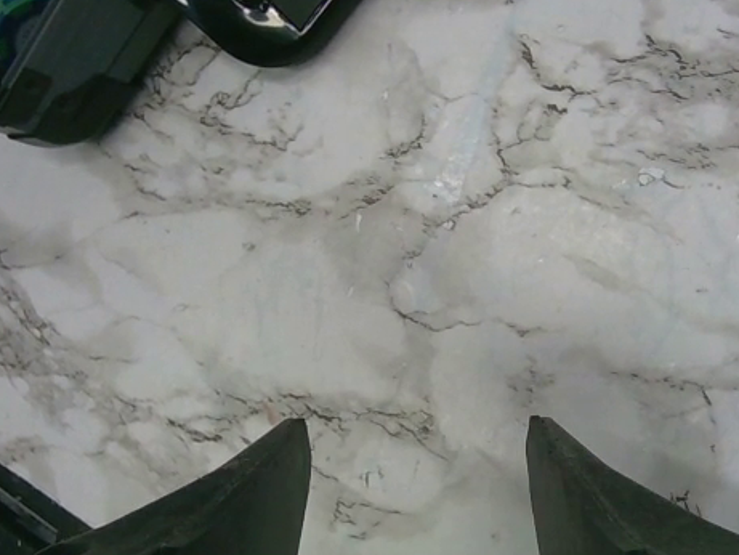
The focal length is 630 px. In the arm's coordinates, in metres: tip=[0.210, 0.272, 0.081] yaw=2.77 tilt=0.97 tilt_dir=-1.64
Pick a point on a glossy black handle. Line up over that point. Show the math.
Glossy black handle: at (273, 28)
Spot straight below the gripper: (506, 416)
Offset right in the picture ≈ -0.076 m
Offset up in the picture ≈ 0.138 m
Picture right, in the arm's axes = (cos(yaw), sin(yaw)) = (cos(2.77), sin(2.77)) = (-0.932, 0.363)
Picture up, in the arm's axes = (-sin(yaw), cos(yaw)) = (-0.363, -0.932)
Move = offset right * picture right + offset up * picture up = -0.076 * (-0.932, 0.363) + 0.138 * (-0.363, -0.932) = (0.021, -0.156) m
Goal = tip + move = (0.210, 0.272) + (0.021, -0.156) = (0.231, 0.116) m
Length of the move = sqrt(0.021^2 + (-0.156)^2) = 0.157 m
Lined up to begin with (within 0.02 m)? 0.157 >= 0.02, so no
